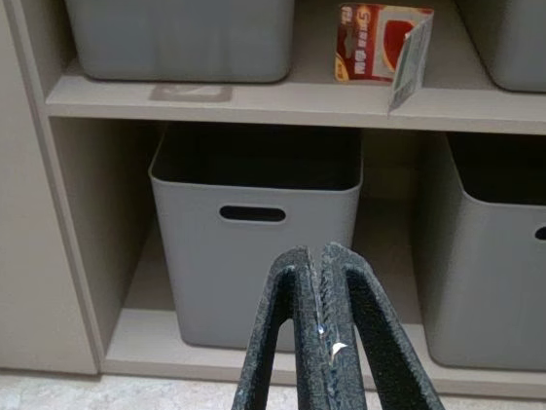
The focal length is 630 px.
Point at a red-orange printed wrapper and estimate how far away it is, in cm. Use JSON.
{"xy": [373, 29], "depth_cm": 66.8}
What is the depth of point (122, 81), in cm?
69.4
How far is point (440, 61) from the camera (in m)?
0.743
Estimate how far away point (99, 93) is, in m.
0.682
